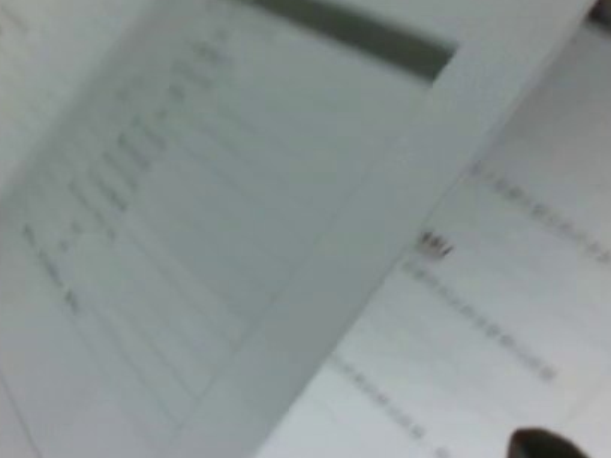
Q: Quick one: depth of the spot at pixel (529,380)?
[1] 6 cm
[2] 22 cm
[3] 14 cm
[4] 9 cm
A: 2
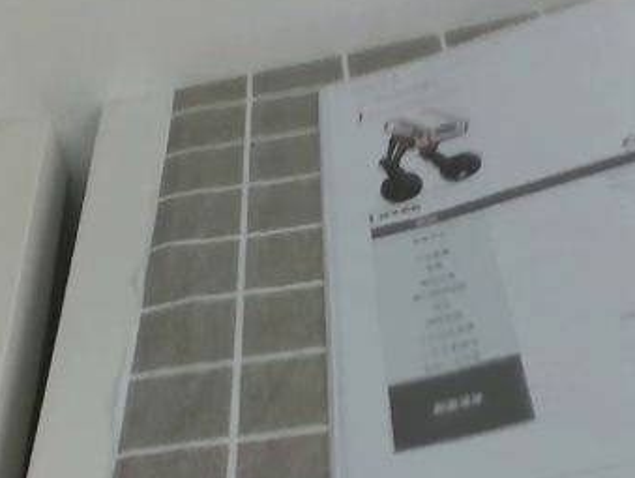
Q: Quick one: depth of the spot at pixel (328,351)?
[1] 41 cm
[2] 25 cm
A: 1
